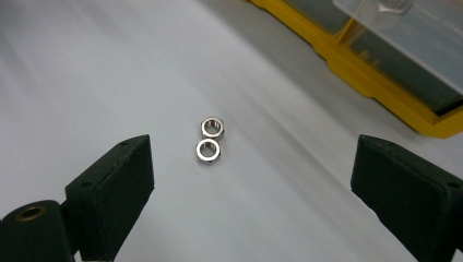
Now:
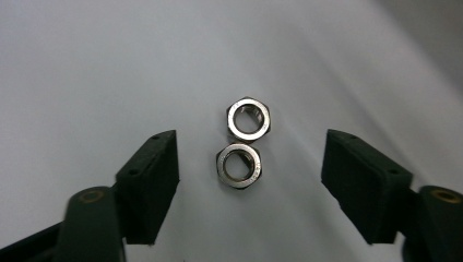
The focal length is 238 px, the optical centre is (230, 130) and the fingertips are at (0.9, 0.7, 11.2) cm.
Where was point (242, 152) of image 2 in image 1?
[210, 143]
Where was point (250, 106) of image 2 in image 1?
[213, 121]
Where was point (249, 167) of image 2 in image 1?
[214, 151]
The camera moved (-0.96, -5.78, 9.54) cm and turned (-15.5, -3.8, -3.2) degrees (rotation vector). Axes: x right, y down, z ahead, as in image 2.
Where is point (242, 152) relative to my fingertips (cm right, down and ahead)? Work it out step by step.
Same point in image 1: (210, 143)
Lens distortion: small
Corrected for the turn = (210, 143) rotated by (15.5, 3.8, 3.2) degrees = (227, 77)
Disparity in y = 77 - 152 = -75 px
Pixels from centre = 77 - 130 = -53 px
Depth = (focal length * move down - pixels from centre * move ahead) / disparity = (238 * (-5.78) - (-53) * 9.54) / (-75) = (-1375.64 - (-505.62)) / (-75) = -870.02 / (-75) = 11.6 cm
Right of the camera = (x - centre x) * depth / focal length = (242 - 230) * 11.6 / 238 = 0.6 cm
Down from the camera = (y - centre y) * depth / focal length = (152 - 130) * 11.6 / 238 = 1.1 cm
Offset = (right, down, depth) - fingertips = (0.6, 1.1, 11.6) - (0.9, 0.7, 11.2) = (-0.3, 0.4, 0.4) cm
Would closing now pinch that exact spot? yes
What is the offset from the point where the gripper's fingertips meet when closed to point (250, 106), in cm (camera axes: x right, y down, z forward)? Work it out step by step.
Same point in image 1: (213, 121)
Lens distortion: small
Corrected for the turn = (213, 121) rotated by (15.5, 3.8, 3.2) degrees = (231, 54)
Disparity in y = 54 - 106 = -52 px
Pixels from centre = 54 - 130 = -76 px
Depth = (focal length * move down - pixels from centre * move ahead) / disparity = (238 * (-5.78) - (-76) * 9.54) / (-52) = (-1375.64 - (-725.04)) / (-52) = -650.6 / (-52) = 12.5 cm
Right of the camera = (x - centre x) * depth / focal length = (250 - 230) * 12.5 / 238 = 1.1 cm
Down from the camera = (y - centre y) * depth / focal length = (106 - 130) * 12.5 / 238 = -1.3 cm
Offset = (right, down, depth) - fingertips = (1.1, -1.3, 12.5) - (0.9, 0.7, 11.2) = (0.2, -2.0, 1.3) cm
Would closing now pinch that exact spot? no
